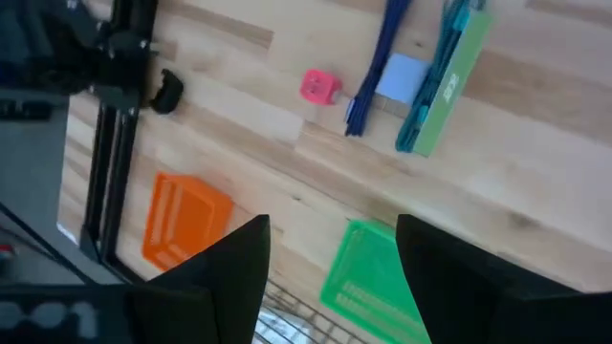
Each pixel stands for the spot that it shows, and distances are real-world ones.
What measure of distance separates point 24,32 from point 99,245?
405 millimetres

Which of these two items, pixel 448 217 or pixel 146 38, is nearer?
pixel 448 217

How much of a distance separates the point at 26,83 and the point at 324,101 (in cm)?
37.0

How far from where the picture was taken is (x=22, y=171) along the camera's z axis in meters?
2.350

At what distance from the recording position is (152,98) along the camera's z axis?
477 millimetres

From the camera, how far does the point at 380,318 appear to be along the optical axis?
355mm

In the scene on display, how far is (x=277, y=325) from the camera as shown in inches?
17.20

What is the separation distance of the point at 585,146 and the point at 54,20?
598 mm

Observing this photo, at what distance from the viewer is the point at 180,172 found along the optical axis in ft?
1.657

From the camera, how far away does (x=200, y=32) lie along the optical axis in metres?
0.447

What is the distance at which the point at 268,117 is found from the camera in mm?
418

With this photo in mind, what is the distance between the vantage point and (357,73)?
1.175ft

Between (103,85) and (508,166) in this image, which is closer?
(508,166)

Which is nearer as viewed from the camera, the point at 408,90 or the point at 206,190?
the point at 408,90

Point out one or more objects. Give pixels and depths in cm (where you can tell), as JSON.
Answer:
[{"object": "pens", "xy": [435, 86]}, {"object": "pink-red block", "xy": [320, 86], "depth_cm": 33.9}, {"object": "small green basket", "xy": [368, 277], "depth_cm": 38.6}]

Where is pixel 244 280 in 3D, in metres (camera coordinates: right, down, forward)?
(-0.016, 0.027, 0.077)

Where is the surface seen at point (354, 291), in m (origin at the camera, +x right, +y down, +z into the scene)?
(0.057, 0.145, 0.381)

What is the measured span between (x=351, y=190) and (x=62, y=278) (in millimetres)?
2840
